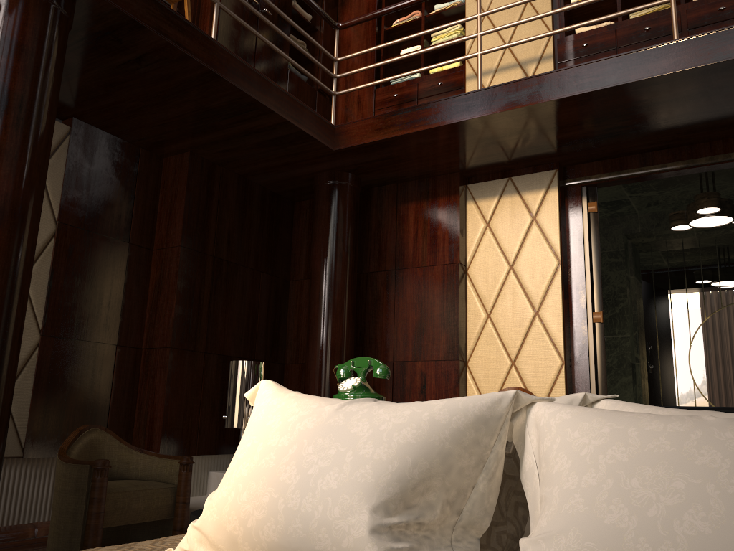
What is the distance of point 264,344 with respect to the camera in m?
4.37

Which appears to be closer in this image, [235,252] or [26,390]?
[26,390]

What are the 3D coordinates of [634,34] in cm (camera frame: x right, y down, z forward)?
(162, -147, 387)

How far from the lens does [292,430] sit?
945 millimetres

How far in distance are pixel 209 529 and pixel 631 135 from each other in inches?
131

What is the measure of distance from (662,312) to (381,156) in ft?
9.29

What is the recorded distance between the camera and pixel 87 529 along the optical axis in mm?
2507

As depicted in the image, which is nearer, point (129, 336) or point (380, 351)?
point (129, 336)

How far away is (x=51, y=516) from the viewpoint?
8.73 feet

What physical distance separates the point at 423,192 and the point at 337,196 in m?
0.57

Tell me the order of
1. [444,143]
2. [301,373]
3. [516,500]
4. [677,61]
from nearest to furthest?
1. [516,500]
2. [677,61]
3. [444,143]
4. [301,373]

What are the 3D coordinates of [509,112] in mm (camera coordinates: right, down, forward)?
(745, -850, 3329)

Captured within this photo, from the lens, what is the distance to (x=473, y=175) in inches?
165

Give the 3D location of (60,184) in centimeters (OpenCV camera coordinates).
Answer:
(-166, -50, 344)

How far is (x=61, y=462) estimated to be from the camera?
267 centimetres

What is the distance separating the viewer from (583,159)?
3878mm

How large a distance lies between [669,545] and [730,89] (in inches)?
120

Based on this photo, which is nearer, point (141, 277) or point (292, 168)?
point (141, 277)

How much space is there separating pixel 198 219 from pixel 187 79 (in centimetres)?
106

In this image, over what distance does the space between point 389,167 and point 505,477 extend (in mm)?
3269

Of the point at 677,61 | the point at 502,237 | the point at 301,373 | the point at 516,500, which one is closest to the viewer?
the point at 516,500

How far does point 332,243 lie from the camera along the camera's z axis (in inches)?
161

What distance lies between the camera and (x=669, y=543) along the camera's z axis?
61cm
